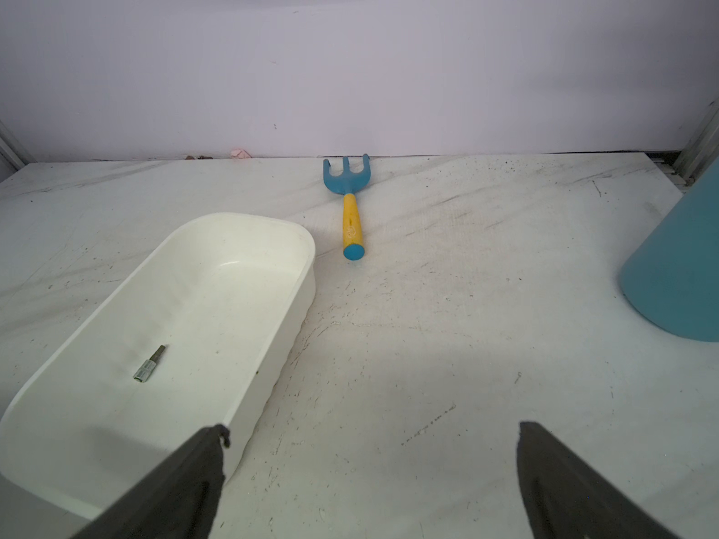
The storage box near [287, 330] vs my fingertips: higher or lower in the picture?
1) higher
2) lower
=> 1
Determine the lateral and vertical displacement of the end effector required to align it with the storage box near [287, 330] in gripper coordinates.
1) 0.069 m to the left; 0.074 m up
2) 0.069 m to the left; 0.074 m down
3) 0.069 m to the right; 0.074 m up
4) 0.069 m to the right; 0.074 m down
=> 2
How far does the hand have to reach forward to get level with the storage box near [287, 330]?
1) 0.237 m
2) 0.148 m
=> 2
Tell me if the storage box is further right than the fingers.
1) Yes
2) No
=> 2
